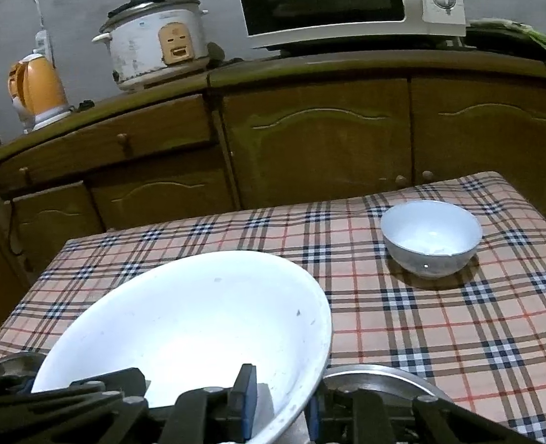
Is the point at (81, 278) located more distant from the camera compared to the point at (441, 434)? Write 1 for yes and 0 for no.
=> 1
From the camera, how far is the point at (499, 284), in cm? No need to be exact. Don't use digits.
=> Thirty-nine centimetres
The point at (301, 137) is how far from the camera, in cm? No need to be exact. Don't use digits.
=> Seventy-three centimetres
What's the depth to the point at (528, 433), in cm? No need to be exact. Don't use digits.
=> Twenty-two centimetres
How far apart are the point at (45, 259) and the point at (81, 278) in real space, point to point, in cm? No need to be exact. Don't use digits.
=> Fifty-nine centimetres
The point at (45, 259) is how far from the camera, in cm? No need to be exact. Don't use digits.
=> One hundred one centimetres
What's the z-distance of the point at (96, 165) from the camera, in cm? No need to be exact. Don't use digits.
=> Eighty-one centimetres
